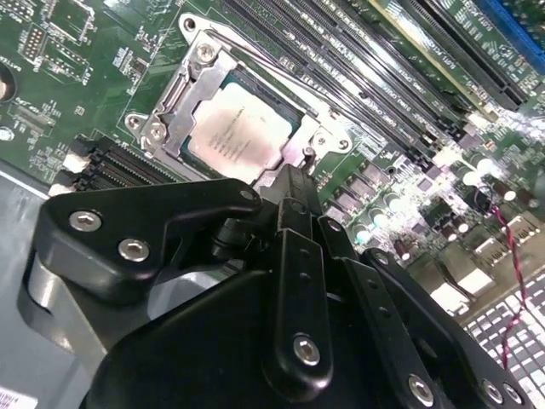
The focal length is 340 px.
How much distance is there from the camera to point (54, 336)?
0.263ft

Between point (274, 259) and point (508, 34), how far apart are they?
155 mm

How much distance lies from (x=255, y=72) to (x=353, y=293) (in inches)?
4.51

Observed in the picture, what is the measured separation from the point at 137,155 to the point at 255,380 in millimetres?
152

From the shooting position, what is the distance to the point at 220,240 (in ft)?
0.365

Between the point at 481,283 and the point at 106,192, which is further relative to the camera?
the point at 481,283

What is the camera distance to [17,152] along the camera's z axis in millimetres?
184

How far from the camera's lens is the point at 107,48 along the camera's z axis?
159mm

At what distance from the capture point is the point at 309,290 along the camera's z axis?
0.081m

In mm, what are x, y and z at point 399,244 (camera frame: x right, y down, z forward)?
(80, 27, 209)

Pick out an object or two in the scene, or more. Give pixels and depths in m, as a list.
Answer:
- cpu (238, 131): 0.170 m

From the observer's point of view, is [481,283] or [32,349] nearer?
[32,349]

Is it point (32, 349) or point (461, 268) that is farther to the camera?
point (461, 268)

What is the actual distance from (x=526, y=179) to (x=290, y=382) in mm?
199

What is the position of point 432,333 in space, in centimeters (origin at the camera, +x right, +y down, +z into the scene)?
(4.8, 3.9, 9.9)

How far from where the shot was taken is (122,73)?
165 mm

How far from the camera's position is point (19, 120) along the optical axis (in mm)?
176

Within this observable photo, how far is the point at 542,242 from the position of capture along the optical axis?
183 millimetres
